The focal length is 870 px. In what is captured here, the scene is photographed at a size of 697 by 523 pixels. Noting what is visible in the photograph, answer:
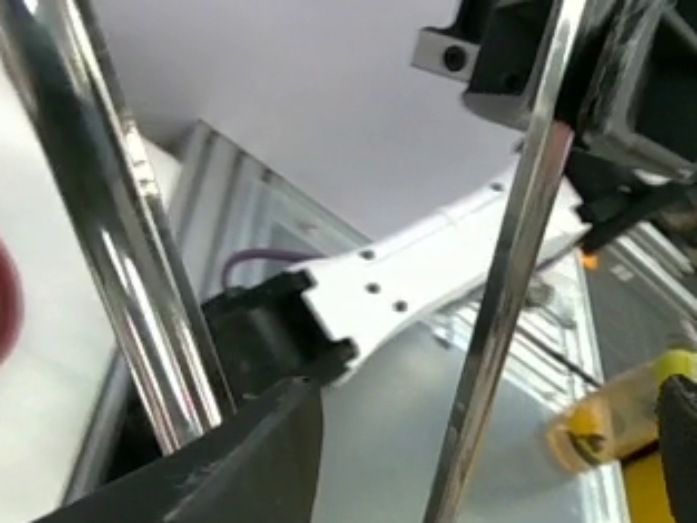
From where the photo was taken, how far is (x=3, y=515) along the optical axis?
47.6cm

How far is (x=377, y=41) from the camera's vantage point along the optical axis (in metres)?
0.718

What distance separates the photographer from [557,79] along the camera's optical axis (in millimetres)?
112

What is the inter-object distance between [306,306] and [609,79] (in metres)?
0.378

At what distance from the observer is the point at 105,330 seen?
588 mm

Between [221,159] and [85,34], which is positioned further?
[221,159]

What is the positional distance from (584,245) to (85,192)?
47.0 centimetres

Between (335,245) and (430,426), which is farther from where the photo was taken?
(335,245)

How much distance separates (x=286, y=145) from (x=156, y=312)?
66.3 cm

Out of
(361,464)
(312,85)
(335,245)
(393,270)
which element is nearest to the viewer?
(393,270)

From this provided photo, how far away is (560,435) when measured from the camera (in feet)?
2.835

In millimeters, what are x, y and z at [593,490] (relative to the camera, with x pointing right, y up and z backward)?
(259, -244, -891)

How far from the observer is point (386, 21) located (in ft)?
2.310

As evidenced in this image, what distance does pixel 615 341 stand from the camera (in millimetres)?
1180

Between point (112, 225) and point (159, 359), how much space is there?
2.3 centimetres

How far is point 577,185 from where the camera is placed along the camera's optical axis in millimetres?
559

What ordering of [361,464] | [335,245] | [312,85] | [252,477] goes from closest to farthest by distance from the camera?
[252,477], [361,464], [312,85], [335,245]

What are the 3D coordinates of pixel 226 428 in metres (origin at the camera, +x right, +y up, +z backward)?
(-0.016, -0.023, -0.121)

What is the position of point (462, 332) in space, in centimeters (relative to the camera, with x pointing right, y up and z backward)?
(11.7, -7.3, -88.9)

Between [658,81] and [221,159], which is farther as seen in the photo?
[221,159]

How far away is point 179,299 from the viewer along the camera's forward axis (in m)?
0.145

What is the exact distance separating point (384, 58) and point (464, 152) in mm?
119

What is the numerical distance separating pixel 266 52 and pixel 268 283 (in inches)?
12.07
